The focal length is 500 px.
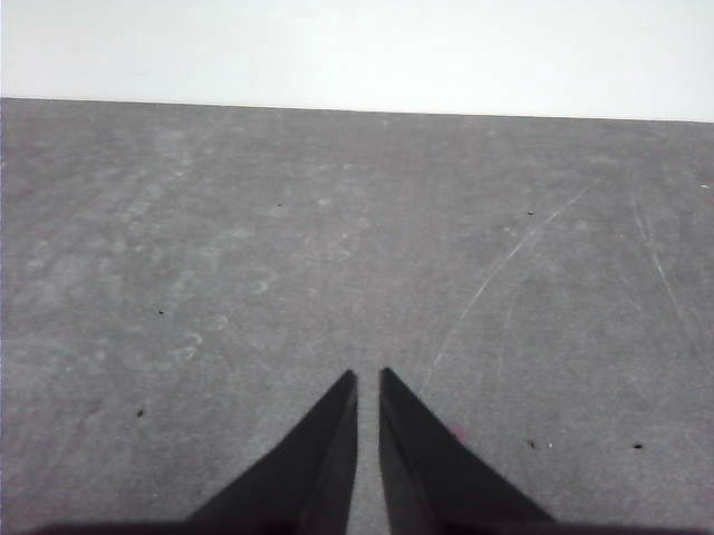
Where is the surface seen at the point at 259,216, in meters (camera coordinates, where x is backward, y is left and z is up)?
(-0.436, 0.092, 0.043)

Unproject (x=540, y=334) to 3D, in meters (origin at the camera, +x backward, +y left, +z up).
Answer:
(-0.317, -0.110, -0.044)

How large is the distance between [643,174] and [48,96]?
764 millimetres

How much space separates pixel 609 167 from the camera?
0.55 m

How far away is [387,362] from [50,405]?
17.9cm

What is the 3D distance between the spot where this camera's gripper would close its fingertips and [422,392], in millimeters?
160

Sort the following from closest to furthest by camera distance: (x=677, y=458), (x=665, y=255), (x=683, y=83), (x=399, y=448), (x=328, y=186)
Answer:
(x=399, y=448) → (x=677, y=458) → (x=665, y=255) → (x=328, y=186) → (x=683, y=83)

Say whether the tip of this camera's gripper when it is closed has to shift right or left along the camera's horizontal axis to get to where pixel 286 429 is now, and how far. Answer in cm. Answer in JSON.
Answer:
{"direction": "left", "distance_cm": 4.1}

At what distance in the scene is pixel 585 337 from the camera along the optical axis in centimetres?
31.7

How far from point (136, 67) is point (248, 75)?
148 mm

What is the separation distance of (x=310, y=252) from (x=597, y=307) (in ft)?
0.69

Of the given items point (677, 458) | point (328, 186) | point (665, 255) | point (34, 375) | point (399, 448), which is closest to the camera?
point (399, 448)

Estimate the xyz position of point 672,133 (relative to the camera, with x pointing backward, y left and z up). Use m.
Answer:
(-0.653, -0.396, 0.172)

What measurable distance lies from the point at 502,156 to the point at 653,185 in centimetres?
15.4

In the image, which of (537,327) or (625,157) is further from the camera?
(625,157)

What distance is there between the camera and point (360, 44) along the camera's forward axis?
2.095ft

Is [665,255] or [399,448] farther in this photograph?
[665,255]

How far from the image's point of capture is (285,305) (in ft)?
1.10

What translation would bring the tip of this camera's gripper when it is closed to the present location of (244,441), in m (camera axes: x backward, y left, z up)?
(-0.122, 0.060, -0.056)

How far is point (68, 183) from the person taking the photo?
479 mm

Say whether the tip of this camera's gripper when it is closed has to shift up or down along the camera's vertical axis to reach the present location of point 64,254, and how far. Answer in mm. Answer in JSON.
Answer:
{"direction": "up", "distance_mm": 38}

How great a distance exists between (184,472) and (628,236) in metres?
0.38

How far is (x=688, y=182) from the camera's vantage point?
1.722 ft

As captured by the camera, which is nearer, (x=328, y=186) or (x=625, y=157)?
(x=328, y=186)

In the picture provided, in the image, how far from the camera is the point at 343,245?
401 millimetres

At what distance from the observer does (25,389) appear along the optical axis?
0.27m

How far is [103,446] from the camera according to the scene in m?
0.24
